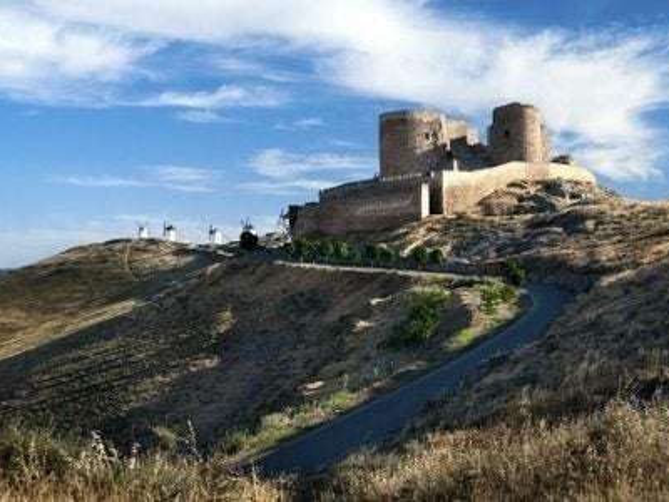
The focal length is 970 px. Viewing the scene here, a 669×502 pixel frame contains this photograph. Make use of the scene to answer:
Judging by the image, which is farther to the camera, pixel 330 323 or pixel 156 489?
pixel 330 323

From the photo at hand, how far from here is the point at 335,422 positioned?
906 inches

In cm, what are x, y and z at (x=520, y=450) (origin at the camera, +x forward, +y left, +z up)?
(894, -169, -182)

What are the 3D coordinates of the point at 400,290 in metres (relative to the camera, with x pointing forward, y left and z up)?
(43.28, -2.91, -1.74)

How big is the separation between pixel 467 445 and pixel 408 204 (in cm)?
5556

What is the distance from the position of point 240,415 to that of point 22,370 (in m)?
20.0

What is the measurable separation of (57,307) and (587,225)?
4026 centimetres

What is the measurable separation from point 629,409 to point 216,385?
2886 cm

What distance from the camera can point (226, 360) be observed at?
136ft

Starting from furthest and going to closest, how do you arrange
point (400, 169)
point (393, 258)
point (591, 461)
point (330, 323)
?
point (400, 169), point (393, 258), point (330, 323), point (591, 461)

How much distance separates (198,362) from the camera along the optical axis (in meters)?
41.3

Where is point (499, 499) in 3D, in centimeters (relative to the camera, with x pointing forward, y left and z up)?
(763, -128, -193)

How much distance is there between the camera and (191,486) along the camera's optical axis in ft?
26.6

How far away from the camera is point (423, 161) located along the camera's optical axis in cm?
7572

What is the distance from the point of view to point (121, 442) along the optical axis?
30300 mm

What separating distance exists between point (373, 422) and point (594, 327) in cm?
573

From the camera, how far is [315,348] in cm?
3935

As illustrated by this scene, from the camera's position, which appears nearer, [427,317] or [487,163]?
[427,317]

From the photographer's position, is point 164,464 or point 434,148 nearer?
point 164,464

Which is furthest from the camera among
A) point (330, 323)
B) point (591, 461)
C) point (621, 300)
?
point (330, 323)

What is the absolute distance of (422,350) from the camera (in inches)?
1240

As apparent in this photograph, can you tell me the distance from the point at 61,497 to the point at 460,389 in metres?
15.1

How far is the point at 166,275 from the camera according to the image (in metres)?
75.4
